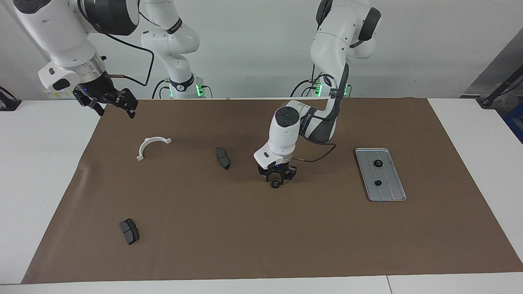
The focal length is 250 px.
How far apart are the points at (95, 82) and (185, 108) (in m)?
0.615
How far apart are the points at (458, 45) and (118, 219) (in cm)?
230.5
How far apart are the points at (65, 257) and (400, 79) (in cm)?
229.5
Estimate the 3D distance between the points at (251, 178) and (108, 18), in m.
0.668
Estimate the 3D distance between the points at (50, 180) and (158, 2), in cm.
79.4
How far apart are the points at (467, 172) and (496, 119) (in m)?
0.413
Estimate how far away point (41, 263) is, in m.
0.789
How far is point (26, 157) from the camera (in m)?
1.015
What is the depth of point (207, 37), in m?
1.637
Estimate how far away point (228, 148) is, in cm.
106.6
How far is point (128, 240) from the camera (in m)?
0.835
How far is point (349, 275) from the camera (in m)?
0.788
